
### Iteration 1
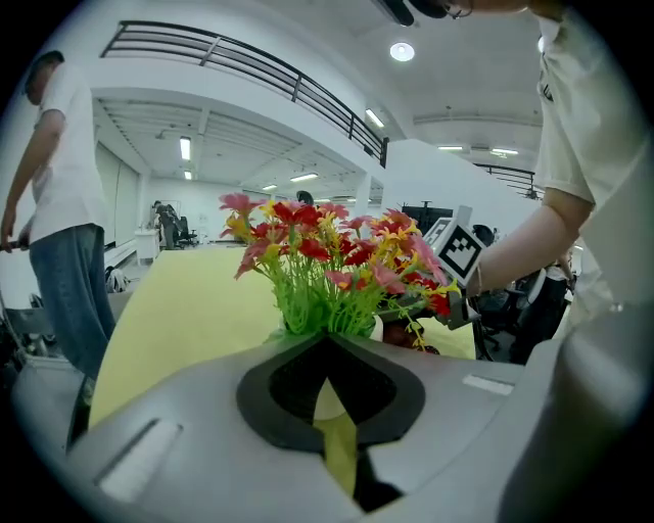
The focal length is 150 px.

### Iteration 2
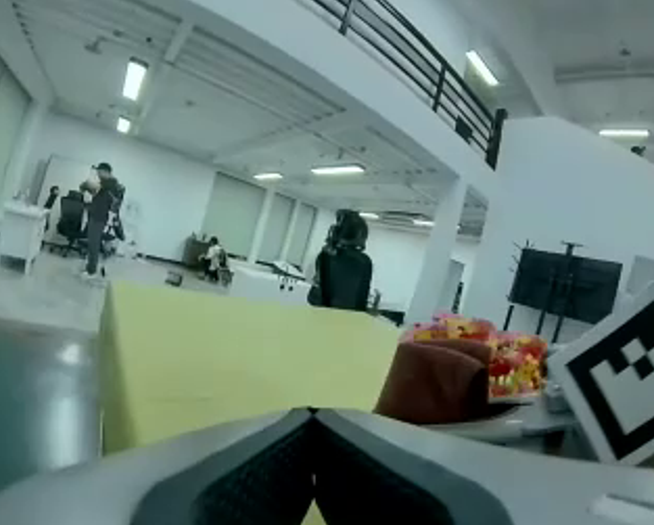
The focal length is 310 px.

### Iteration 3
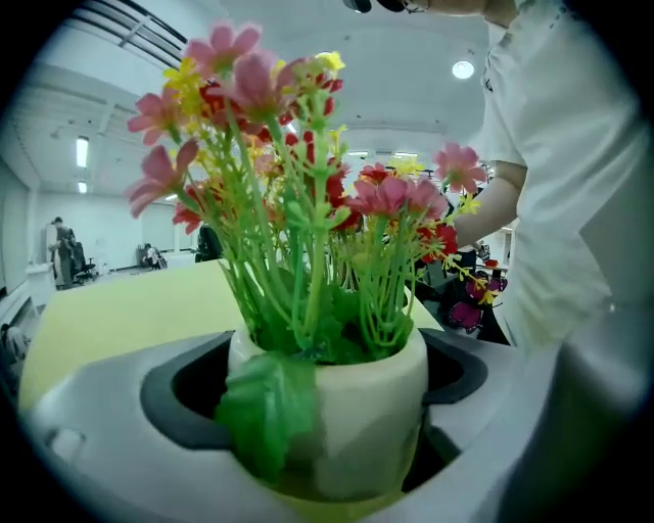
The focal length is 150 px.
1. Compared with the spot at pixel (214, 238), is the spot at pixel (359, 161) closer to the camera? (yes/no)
No
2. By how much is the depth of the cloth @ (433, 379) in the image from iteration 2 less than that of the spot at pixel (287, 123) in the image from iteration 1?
156 cm
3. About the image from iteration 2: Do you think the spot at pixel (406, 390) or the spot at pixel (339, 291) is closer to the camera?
The spot at pixel (406, 390)
